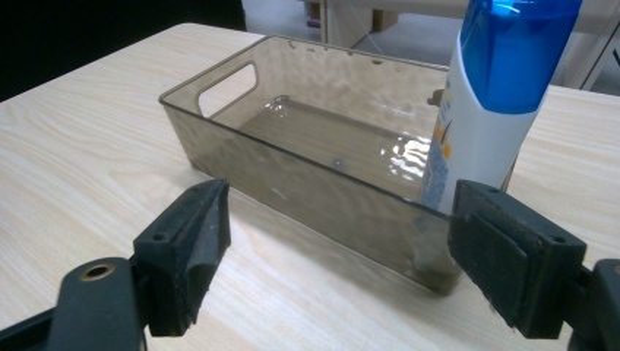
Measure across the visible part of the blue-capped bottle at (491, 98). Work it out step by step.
True span ≈ 3.8 cm
Opposite edges: (447, 81), (534, 115)
Span in the image = √((534 − 447)² + (115 − 81)²) = 93 px
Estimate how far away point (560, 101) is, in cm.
35.9
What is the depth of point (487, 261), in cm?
8.1
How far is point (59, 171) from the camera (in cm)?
33.0
